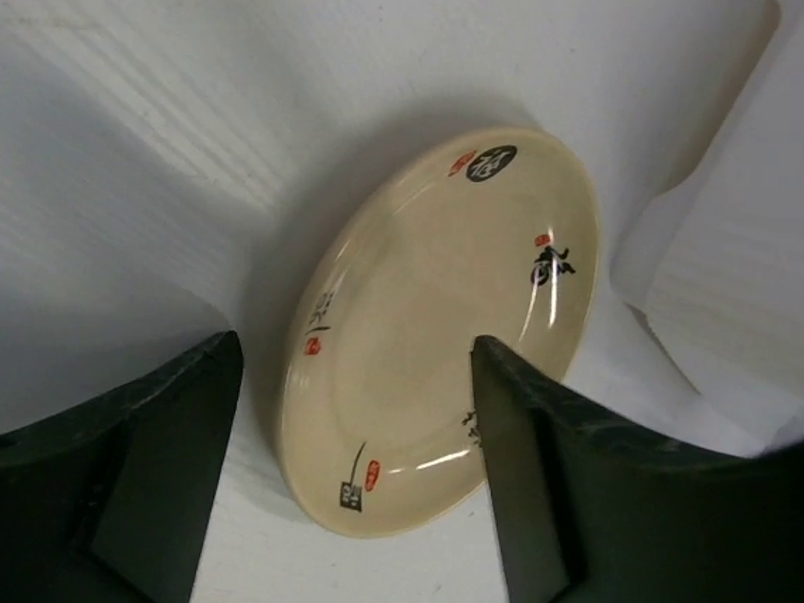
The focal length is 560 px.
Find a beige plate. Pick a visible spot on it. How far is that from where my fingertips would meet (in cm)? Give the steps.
Where the fingertips would meet: pixel (353, 346), depth ≈ 14.9 cm
Beige plate: pixel (476, 243), depth ≈ 19.4 cm
Ahead = object depth - fingertip depth = 19.4 - 14.9 = 4.5 cm
Right of the fingertips ≈ 4.1 cm
Down from the fingertips ≈ -3.1 cm
Distance = sqrt(ahead^2 + right^2 + down^2) = sqrt(4.5^2 + 4.1^2 + (-3.1)^2) = 6.8 cm
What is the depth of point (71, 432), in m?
0.080
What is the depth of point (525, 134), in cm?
16.9
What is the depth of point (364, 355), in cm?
17.9
